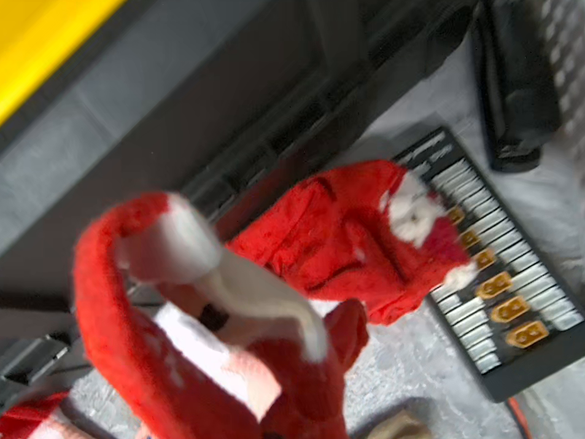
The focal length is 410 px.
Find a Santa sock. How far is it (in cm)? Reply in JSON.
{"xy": [339, 241], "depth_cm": 24.3}
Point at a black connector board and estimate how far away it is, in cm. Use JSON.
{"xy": [512, 297], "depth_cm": 23.3}
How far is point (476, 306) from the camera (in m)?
0.238
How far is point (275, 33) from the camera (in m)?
0.155
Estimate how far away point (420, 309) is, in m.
0.264
